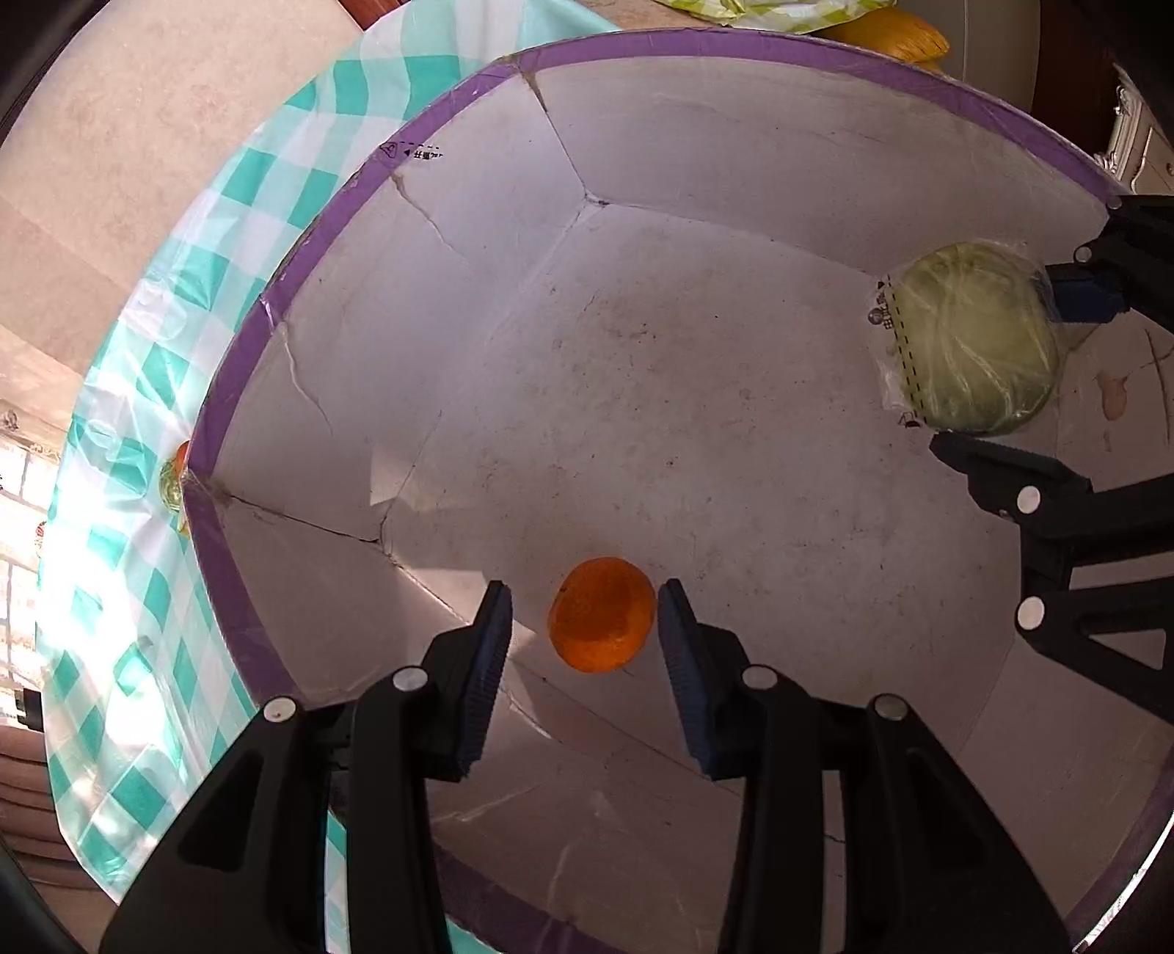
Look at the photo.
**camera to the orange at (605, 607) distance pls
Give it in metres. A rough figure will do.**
~0.13 metres

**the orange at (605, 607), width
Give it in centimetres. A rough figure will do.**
~3 centimetres

